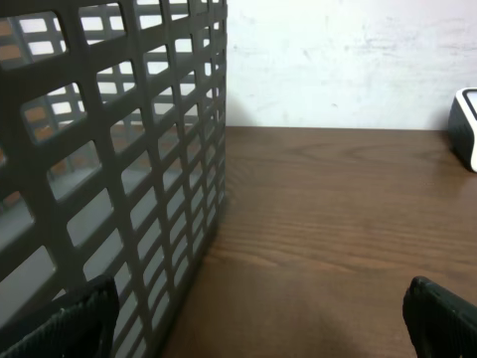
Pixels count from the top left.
wrist-cam gripper alignment to the grey plastic lattice basket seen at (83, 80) (mm)	left: 61 / up: 54
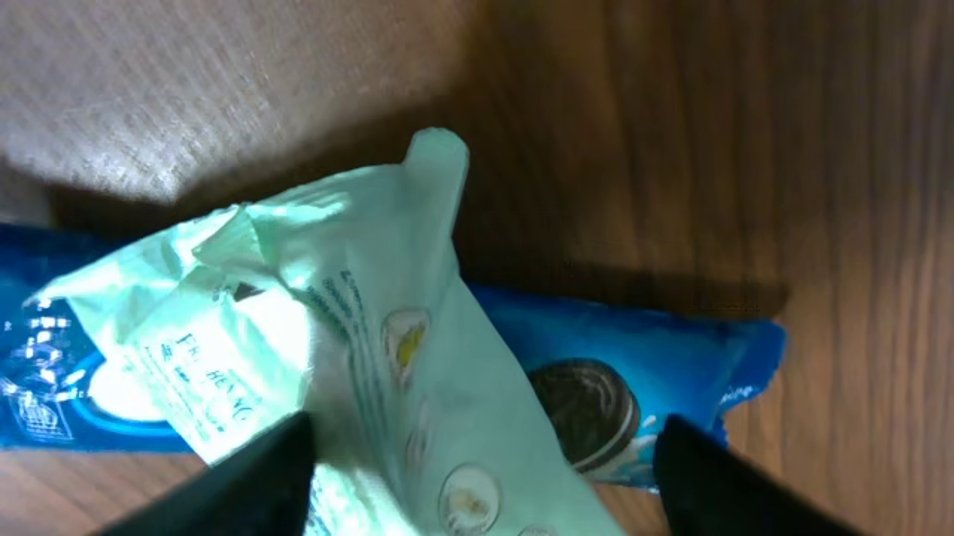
wrist-cam gripper alignment to the pale green packet (mm)	left: 30 / up: 33
